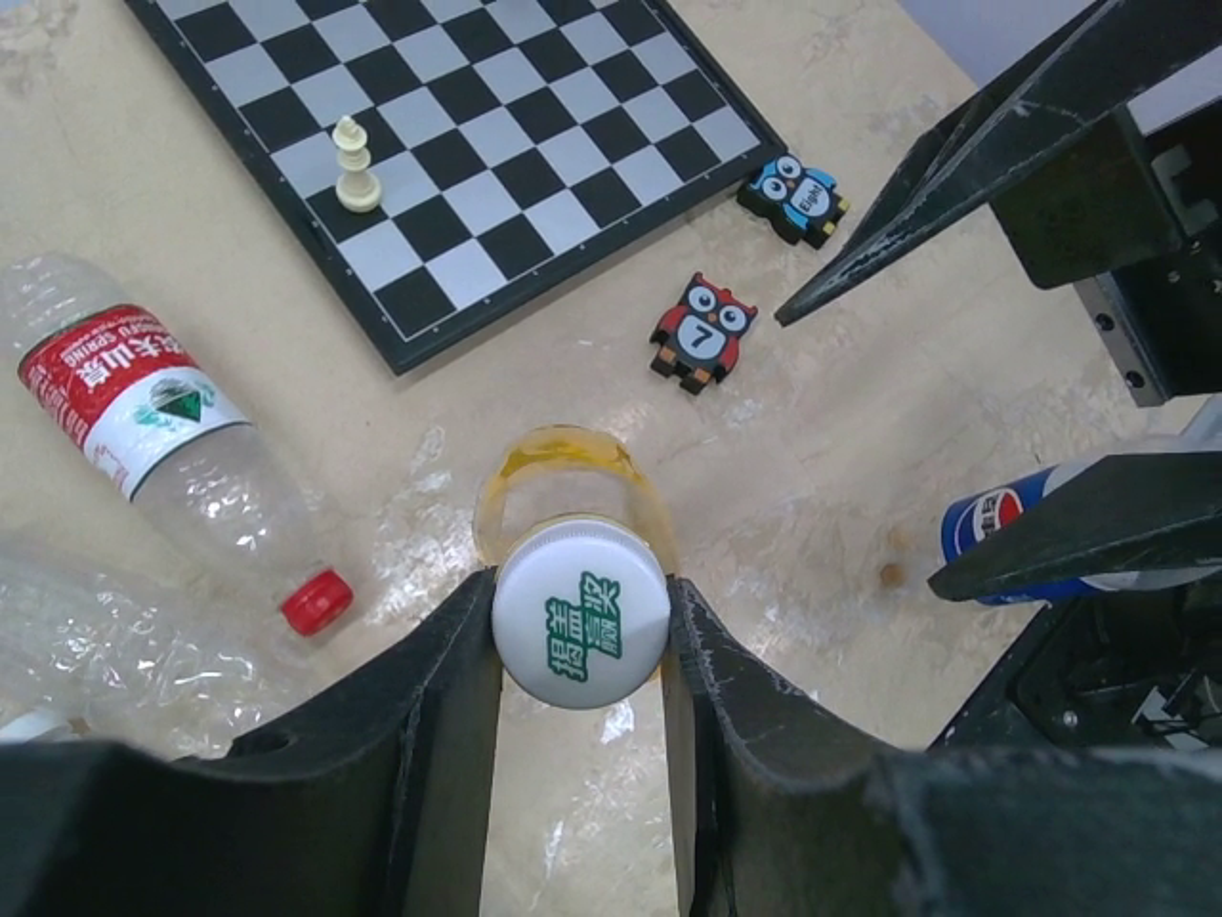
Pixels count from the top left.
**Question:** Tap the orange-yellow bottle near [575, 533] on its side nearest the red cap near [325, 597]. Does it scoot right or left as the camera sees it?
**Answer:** right

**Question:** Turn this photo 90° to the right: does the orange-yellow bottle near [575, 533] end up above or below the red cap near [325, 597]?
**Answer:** below

